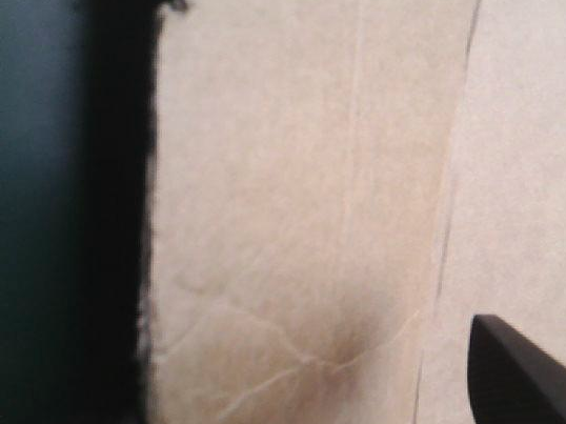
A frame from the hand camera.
Operator: how far in front of the tool tip is the board at x=547, y=154, along the approach
I need it in mm.
Robot: Something like 74 mm.
Operator: If I want the fingers aimed exactly at the board at x=547, y=154, how do I shift them without going forward? I need it in mm.
Robot: Adjust 73 mm right and 30 mm up.
